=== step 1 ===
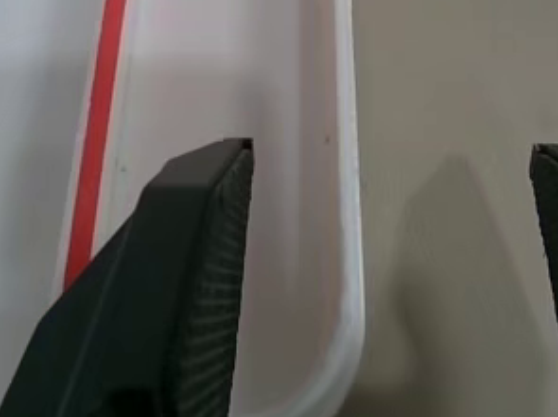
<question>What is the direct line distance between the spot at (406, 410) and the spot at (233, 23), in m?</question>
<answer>Straight line: 0.075 meters.</answer>
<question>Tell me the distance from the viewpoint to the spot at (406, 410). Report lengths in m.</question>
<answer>It's about 0.107 meters away.</answer>
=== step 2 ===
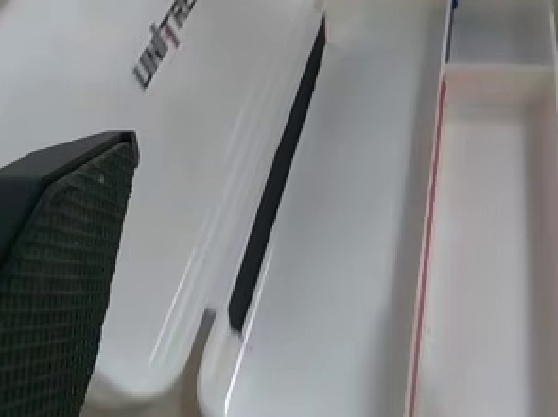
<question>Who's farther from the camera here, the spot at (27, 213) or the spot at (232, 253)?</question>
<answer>Probably the spot at (232, 253).</answer>
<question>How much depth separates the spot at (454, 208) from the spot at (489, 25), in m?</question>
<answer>Roughly 0.057 meters.</answer>
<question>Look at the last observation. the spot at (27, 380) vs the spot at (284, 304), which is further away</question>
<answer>the spot at (284, 304)</answer>
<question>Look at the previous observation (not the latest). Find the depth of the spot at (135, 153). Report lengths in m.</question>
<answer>Somewhere near 0.129 meters.</answer>
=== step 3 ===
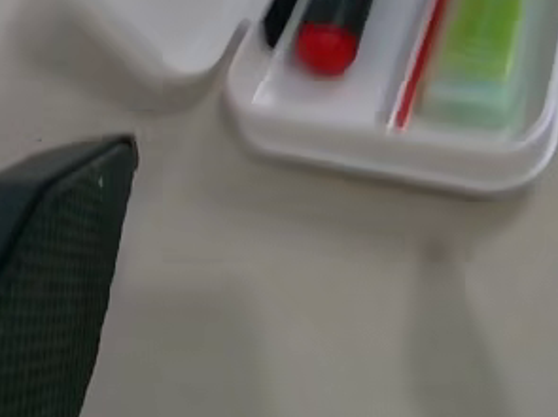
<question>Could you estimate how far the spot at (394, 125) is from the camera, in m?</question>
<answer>Roughly 0.184 meters from the viewpoint.</answer>
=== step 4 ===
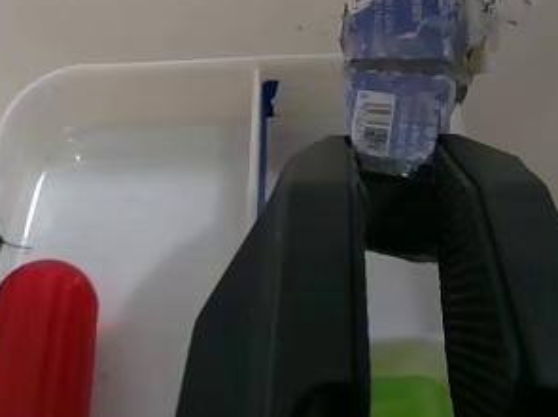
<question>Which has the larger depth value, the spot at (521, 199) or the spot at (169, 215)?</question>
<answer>The spot at (169, 215) is the farther one.</answer>
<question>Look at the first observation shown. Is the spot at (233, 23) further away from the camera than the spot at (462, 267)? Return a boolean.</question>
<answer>true</answer>
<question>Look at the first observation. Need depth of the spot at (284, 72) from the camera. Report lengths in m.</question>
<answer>I'd say 0.134 meters.</answer>
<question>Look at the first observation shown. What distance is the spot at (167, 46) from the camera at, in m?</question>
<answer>I'd say 0.137 meters.</answer>
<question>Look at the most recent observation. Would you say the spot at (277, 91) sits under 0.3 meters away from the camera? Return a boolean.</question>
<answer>true</answer>
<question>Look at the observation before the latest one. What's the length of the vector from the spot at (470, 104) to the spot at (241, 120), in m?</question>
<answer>Looks like 0.060 meters.</answer>
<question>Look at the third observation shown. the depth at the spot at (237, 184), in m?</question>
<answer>The spot at (237, 184) sits about 0.198 meters away.</answer>
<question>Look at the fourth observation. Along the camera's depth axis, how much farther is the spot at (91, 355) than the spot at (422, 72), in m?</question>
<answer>Estimated 0.026 meters.</answer>
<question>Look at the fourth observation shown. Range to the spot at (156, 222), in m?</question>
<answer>About 0.141 meters.</answer>
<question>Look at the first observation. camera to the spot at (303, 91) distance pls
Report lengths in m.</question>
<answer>Estimated at 0.131 meters.</answer>
